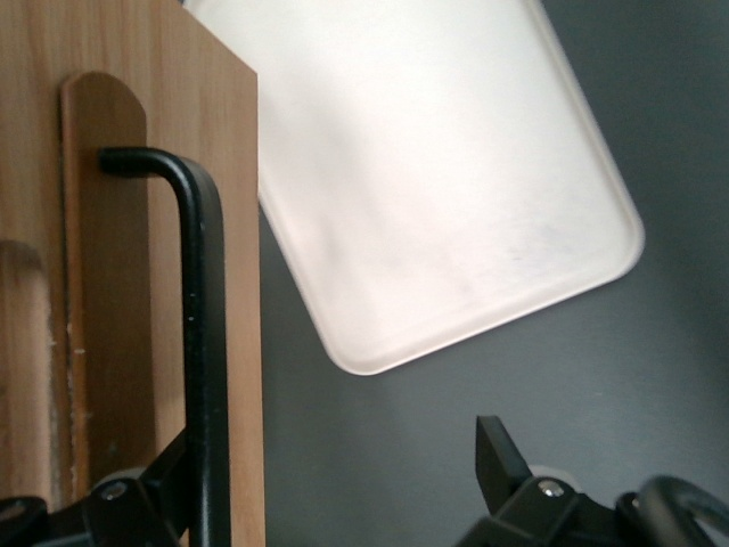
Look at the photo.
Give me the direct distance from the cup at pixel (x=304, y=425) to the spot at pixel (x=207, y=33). I can't find the cup in this picture.
Locate a handle with one point. (x=204, y=342)
is the camera less than 50 centimeters away from the spot at pixel (x=605, y=260)
Write 1 for yes and 0 for no. 1
I need to know: is the spot at pixel (x=560, y=65) over 70 centimeters from the camera? Write 1 for yes and 0 for no. 0
